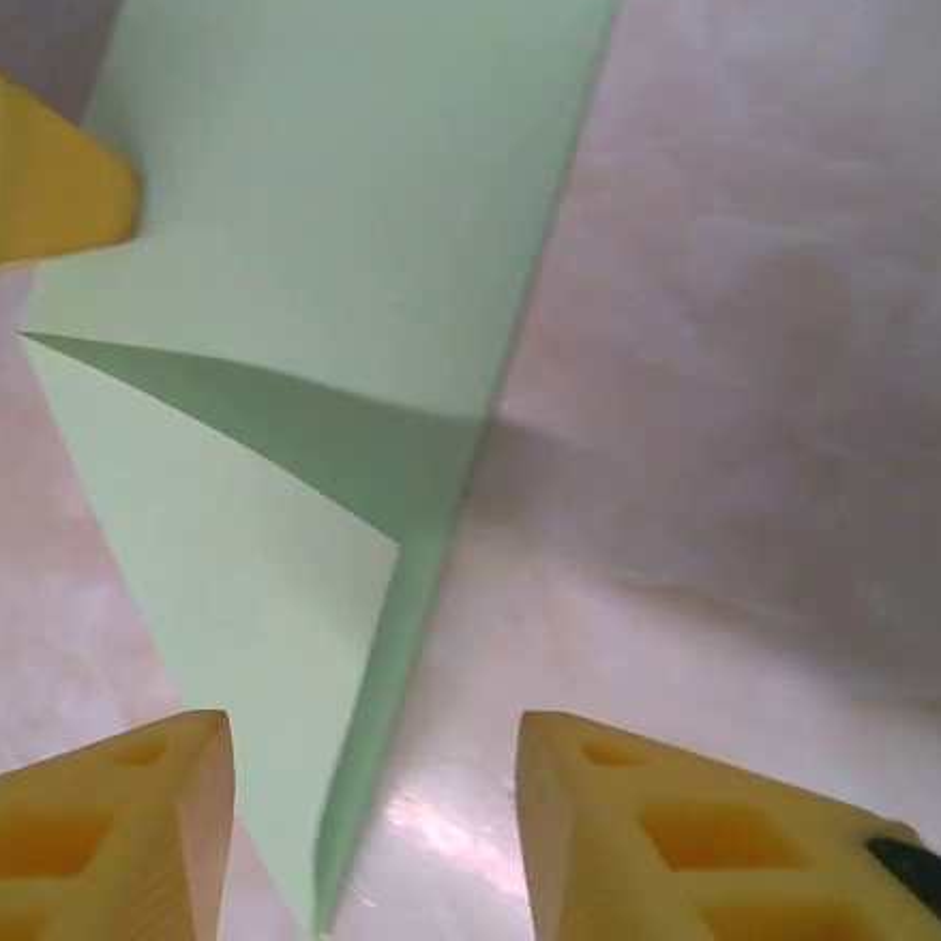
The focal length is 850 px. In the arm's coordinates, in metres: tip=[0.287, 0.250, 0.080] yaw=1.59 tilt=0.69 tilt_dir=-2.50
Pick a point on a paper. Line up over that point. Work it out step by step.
Paper: pixel (350, 121)
Spot straight below the gripper: (538, 656)
Gap right in the image ≈ -0.037 m
Gap up in the image ≈ 0.110 m
Image right, in the arm's axes = (cos(yaw), sin(yaw)) = (cos(1.59), sin(1.59)) = (-0.019, 1.000)
Image up, in the arm's axes = (-sin(yaw), cos(yaw)) = (-1.000, -0.019)
Move = gap right × image right + gap up × image up = -0.037 × (-0.019, 1.000) + 0.110 × (-1.000, -0.019) = (-0.109, -0.039) m
New position = tip + move = (0.287, 0.250) + (-0.109, -0.039) = (0.178, 0.211) m
Distance to move = √((-0.109)² + (-0.039)²) = 0.116 m
Lined up before the move (within 0.02 m)? 0.116 ≥ 0.02, so no
